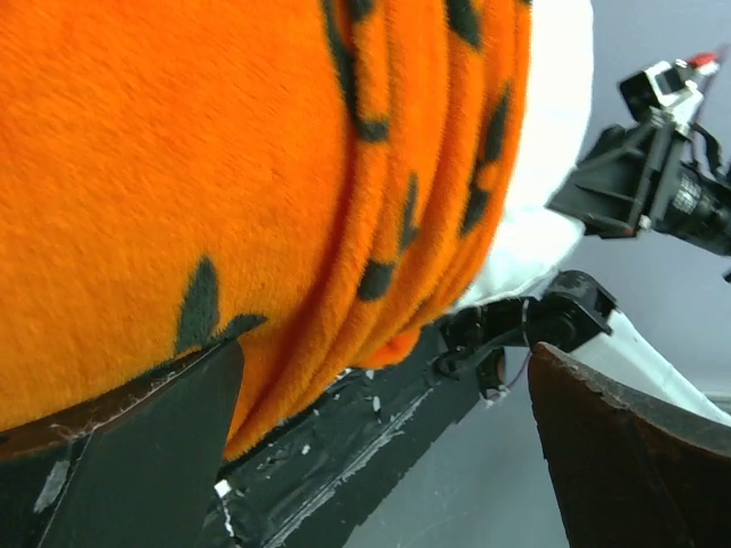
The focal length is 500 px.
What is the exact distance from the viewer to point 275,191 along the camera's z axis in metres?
0.108

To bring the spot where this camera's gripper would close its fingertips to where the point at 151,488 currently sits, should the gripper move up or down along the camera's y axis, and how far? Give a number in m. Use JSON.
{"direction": "down", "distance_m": 0.022}

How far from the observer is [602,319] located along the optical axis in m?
0.520

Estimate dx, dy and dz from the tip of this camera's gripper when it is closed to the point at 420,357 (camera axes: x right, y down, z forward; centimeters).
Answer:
(5.4, 6.9, 36.8)

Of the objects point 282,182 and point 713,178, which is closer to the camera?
point 282,182

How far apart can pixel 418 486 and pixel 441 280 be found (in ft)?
1.196

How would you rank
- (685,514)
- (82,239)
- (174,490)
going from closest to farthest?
1. (685,514)
2. (82,239)
3. (174,490)

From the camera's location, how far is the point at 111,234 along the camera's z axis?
0.086m

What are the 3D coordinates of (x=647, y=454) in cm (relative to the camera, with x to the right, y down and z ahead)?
(4.3, 2.8, 7.3)

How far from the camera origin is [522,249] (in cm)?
29.7

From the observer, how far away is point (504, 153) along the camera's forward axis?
0.188 m

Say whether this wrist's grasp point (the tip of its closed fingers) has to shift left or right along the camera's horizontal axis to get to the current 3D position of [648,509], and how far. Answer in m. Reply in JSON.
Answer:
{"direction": "right", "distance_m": 0.039}

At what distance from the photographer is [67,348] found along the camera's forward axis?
0.088m

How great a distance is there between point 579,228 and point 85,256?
0.368 m

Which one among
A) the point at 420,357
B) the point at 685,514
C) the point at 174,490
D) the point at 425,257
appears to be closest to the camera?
the point at 685,514

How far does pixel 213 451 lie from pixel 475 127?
12.5cm

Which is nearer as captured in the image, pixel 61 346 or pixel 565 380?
pixel 61 346

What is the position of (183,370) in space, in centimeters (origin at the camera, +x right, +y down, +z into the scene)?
(-4.0, 2.1, 11.0)

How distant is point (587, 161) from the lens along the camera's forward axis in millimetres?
390

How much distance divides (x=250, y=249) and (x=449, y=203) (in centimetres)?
8.0

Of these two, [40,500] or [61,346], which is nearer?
[40,500]

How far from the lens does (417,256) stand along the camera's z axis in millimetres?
170

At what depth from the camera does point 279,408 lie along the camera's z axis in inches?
6.11

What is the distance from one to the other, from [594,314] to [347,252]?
463 millimetres

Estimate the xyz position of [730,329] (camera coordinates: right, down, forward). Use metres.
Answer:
(0.550, 0.083, 0.711)

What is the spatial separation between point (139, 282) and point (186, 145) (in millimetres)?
26

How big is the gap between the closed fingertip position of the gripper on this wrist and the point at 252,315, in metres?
0.043
